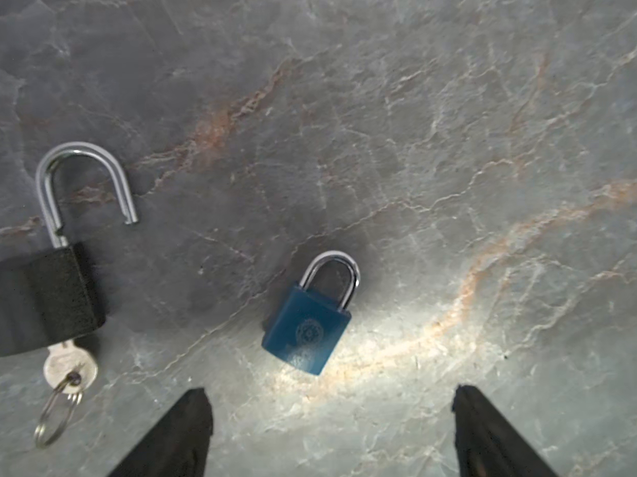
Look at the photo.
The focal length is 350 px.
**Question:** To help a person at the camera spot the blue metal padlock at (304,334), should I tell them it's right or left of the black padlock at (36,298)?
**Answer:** Right

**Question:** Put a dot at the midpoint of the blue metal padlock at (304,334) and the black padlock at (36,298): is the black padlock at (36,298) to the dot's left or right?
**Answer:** Left

